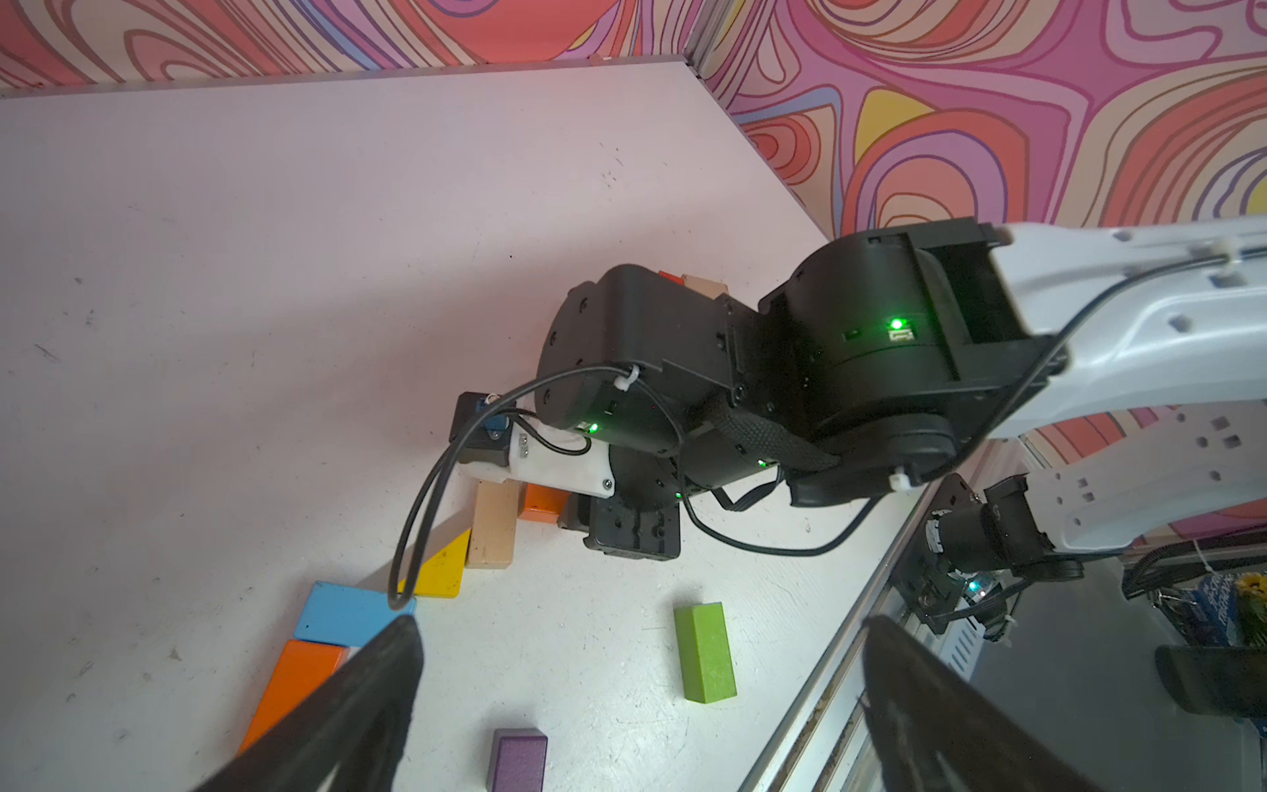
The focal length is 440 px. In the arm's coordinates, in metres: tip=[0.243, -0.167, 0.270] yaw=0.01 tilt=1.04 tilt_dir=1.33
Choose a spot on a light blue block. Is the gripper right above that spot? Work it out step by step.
Light blue block: at (345, 614)
Going straight down, the gripper lands at: (487, 655)
Offset right in the picture ≈ -0.087 m
Offset up in the picture ≈ 0.018 m
Picture right, in the arm's axes = (cos(yaw), sin(yaw)) = (cos(0.01), sin(0.01)) = (1.000, 0.010)
Picture up, in the arm's axes = (-sin(yaw), cos(yaw)) = (-0.010, 1.000)
Move = offset right × picture right + offset up × picture up = -0.087 × (1.000, 0.010) + 0.018 × (-0.010, 1.000) = (-0.087, 0.017) m
New position = tip + move = (0.243, -0.167) + (-0.087, 0.017) = (0.156, -0.150) m
Length of the move = √((-0.087)² + 0.017²) = 0.089 m
Lined up (within 0.02 m)? 0.089 ≥ 0.02, so no
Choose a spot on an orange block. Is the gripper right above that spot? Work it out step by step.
Orange block: at (310, 664)
Going straight down, the gripper lands at: (487, 655)
Offset right in the picture ≈ -0.097 m
Offset up in the picture ≈ -0.005 m
Picture right, in the arm's axes = (cos(yaw), sin(yaw)) = (cos(0.01), sin(0.01)) = (1.000, 0.010)
Picture up, in the arm's axes = (-sin(yaw), cos(yaw)) = (-0.010, 1.000)
Move = offset right × picture right + offset up × picture up = -0.097 × (1.000, 0.010) + (-0.005) × (-0.010, 1.000) = (-0.097, -0.006) m
New position = tip + move = (0.243, -0.167) + (-0.097, -0.006) = (0.146, -0.173) m
Length of the move = √((-0.097)² + (-0.006)²) = 0.097 m
Lined up (within 0.02 m)? 0.097 ≥ 0.02, so no
